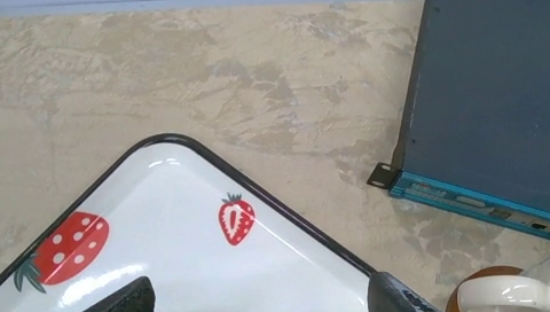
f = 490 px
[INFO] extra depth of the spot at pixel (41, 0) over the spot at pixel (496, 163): 11.0 cm
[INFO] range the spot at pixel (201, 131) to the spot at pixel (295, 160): 9.0 cm
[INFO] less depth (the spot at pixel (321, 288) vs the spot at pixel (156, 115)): The spot at pixel (321, 288)
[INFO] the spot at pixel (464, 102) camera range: 44.0 cm
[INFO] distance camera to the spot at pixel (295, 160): 45.0 cm
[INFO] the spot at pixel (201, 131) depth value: 45.6 cm
